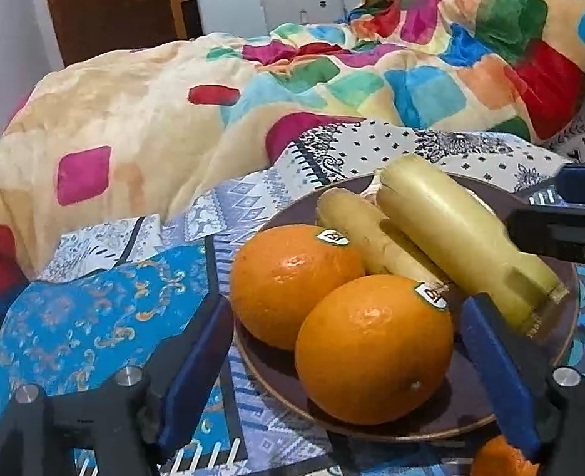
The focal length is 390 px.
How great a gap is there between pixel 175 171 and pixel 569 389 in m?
0.461

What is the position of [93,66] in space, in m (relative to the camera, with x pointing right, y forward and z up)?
(-0.441, 0.687, 0.348)

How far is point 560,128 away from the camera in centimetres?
49.0

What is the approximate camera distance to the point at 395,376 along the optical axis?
0.124 meters

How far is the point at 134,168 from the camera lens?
18.14 inches

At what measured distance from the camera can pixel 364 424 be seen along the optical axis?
5.46 inches

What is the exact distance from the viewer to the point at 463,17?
2.033ft

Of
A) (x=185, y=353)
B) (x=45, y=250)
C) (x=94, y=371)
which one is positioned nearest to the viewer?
(x=185, y=353)

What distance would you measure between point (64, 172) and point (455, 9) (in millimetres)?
772

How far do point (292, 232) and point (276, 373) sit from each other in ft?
0.221

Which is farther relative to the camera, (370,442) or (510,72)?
(510,72)

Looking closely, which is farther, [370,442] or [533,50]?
[533,50]

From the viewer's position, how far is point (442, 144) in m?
0.345

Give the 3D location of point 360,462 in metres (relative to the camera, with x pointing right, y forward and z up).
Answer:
(0.026, 0.149, -0.101)

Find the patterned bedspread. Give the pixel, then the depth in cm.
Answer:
(109, 328), 23.4 cm

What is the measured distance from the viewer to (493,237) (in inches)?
5.87

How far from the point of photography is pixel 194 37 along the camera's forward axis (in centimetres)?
180.6

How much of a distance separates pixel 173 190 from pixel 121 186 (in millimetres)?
73
